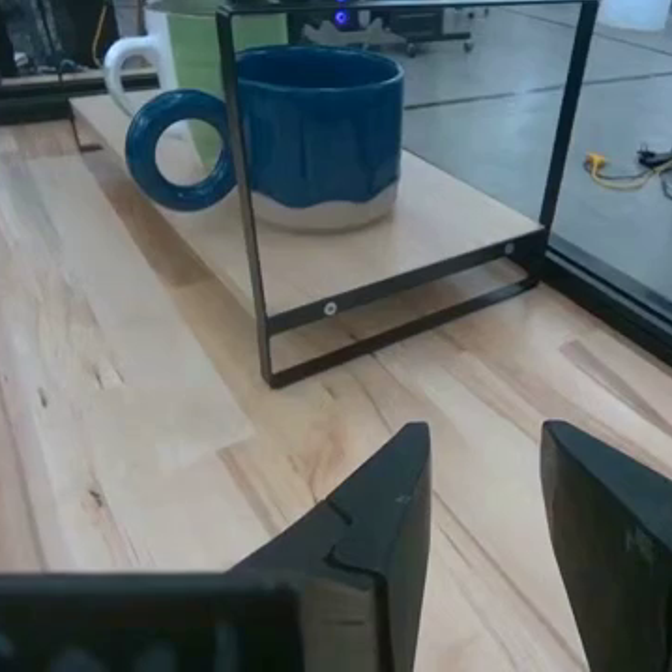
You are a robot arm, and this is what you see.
- If I'm the end effector, what's the offset to the blue mug at column 319, row 92 from my fingertips? Reply in plain English.
- The three-part move needed to put the fingertips on the blue mug at column 319, row 92 is 6.8 cm to the left, 6.4 cm up and 25.3 cm forward.
- Tell me which way, left or right, the TCP should go for the light green mug at column 176, row 45. Reply in plain English.
- To center on the light green mug at column 176, row 45, the arm must translate left.
- Does the TCP fall short of the light green mug at column 176, row 45 after 19 cm along its heading? Return a boolean.
- True
